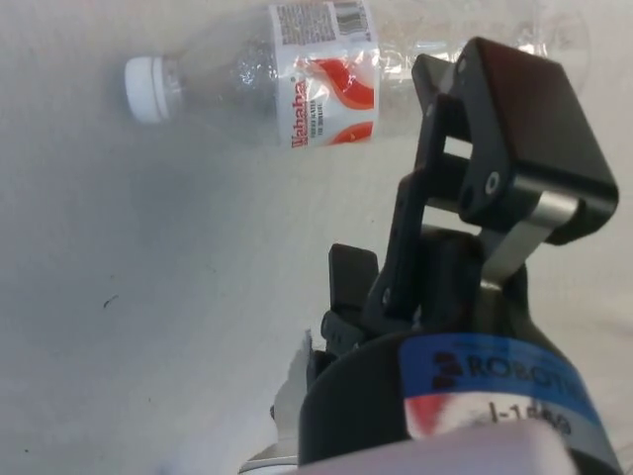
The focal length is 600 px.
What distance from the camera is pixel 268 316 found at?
0.472 meters

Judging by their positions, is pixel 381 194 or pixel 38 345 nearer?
pixel 381 194

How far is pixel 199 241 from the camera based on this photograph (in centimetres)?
41.2

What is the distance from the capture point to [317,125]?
292mm

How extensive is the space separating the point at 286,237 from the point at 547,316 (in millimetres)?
248

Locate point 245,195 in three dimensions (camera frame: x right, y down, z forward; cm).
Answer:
(-4.7, -3.4, 39.0)

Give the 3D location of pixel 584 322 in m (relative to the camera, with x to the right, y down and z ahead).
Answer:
(0.232, 0.064, 0.530)

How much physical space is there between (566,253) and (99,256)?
0.345 metres

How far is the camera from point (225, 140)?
0.361 meters

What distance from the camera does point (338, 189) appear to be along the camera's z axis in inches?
15.65

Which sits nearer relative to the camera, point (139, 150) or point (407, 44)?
point (407, 44)

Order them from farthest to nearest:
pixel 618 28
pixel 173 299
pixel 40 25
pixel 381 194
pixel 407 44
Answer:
pixel 173 299, pixel 381 194, pixel 618 28, pixel 40 25, pixel 407 44

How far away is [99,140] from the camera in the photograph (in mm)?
350

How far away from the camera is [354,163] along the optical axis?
385 mm

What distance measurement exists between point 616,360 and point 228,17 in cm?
48.0

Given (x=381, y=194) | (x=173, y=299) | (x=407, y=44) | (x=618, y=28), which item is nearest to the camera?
(x=407, y=44)

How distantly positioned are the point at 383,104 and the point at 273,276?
7.48 inches

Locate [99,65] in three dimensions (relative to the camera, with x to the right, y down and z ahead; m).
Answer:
(-0.116, -0.097, 0.321)

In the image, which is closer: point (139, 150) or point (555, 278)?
point (139, 150)

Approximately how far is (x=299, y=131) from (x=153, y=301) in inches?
8.26

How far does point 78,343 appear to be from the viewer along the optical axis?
46.3 cm

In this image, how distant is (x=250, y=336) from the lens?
0.485 m

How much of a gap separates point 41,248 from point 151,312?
0.092 metres
